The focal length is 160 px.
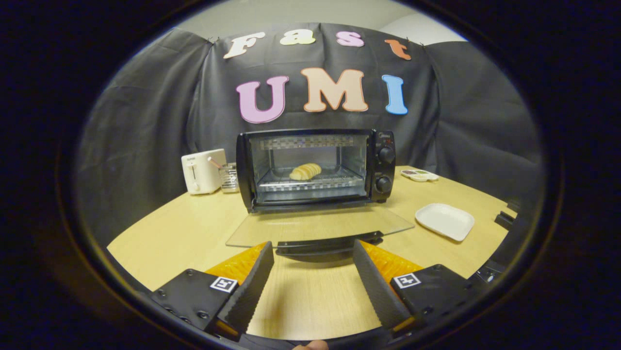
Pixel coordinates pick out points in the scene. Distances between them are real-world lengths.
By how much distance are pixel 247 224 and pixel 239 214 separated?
0.060 metres

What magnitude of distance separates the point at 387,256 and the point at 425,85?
1233mm

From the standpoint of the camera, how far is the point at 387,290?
0.059m

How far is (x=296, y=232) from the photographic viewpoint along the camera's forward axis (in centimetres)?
28.1

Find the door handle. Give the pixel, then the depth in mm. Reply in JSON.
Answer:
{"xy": [330, 241], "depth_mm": 198}

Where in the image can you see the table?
(160,233)

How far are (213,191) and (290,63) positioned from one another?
830 millimetres

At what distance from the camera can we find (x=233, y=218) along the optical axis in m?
0.330

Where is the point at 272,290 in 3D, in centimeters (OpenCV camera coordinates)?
(-5.1, 15.8, 15.1)

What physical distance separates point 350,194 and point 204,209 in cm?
39.7

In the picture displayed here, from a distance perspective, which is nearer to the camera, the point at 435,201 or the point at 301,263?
the point at 301,263

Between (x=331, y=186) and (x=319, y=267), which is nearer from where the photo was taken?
(x=319, y=267)

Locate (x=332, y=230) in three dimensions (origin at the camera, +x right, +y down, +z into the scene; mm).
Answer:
(36, 106, 287)

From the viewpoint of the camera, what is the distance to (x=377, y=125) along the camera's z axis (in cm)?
78.2

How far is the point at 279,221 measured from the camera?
1.037ft

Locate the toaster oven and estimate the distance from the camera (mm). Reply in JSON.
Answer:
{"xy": [315, 168], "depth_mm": 384}

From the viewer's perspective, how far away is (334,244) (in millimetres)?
194

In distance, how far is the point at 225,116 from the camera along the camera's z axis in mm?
726

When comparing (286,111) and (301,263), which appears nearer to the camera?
(301,263)

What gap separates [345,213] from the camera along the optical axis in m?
0.344
